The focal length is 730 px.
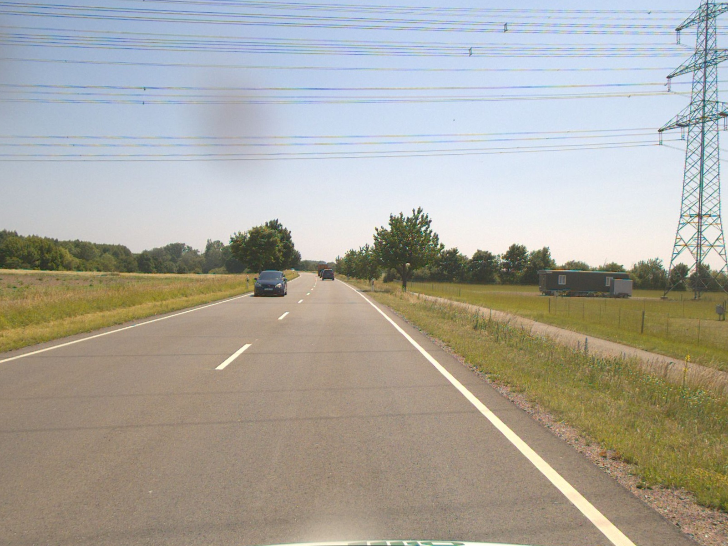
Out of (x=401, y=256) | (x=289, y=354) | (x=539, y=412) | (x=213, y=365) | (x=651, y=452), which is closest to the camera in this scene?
(x=651, y=452)

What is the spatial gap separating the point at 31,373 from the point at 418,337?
891cm

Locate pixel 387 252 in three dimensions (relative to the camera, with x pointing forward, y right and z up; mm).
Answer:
(57481, 1886, 1523)

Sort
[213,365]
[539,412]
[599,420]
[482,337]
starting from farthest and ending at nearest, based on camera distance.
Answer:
[482,337], [213,365], [539,412], [599,420]

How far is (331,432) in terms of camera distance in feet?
23.0

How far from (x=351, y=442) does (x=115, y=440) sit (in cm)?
212

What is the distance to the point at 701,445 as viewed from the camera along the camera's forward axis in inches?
265

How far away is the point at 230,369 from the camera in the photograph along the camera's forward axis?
11.6 meters

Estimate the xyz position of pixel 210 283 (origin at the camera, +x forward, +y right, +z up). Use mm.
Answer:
(49127, -10256, -670)

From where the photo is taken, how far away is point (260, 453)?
6168 mm

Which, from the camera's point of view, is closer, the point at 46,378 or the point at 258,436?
the point at 258,436

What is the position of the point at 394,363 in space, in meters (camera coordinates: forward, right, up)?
(12.46, 0.51, -1.47)

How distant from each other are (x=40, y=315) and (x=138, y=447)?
1517 cm

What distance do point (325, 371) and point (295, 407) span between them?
3.04 m

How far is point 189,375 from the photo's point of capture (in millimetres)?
10776

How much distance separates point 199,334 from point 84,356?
479 centimetres

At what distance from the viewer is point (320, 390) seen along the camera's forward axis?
9.55 metres

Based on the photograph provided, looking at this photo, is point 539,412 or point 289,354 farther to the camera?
point 289,354

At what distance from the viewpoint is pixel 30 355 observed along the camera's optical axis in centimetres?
1300

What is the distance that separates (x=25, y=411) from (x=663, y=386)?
1028cm

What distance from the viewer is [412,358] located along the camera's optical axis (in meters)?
13.0

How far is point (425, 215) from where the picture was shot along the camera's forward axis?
59108 millimetres

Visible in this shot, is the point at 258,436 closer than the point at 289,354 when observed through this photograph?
Yes
